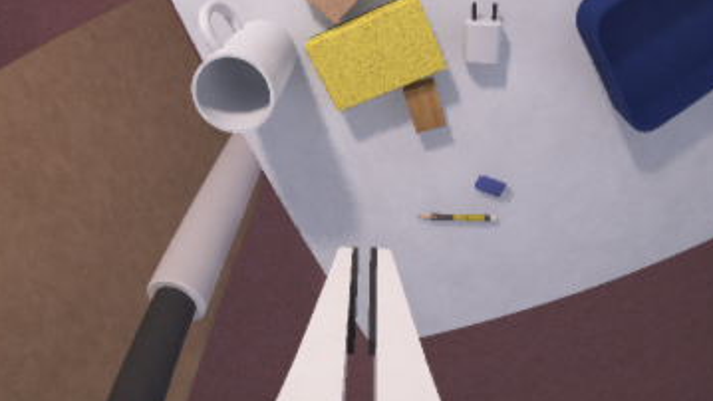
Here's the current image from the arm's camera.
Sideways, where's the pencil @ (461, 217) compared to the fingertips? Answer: 10.6 centimeters to the right
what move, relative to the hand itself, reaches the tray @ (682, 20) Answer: 32.5 centimeters to the right / 3.5 centimeters up / 28.5 centimeters forward
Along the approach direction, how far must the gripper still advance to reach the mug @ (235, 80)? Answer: 27.0 centimeters
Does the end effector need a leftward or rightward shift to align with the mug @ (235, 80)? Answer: left
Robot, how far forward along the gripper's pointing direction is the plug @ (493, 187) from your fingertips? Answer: 28.0 centimeters
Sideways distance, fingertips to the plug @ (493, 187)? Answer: 13.6 centimeters to the right
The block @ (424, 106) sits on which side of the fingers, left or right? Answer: right
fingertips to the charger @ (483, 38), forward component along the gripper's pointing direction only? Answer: 27.0 centimeters
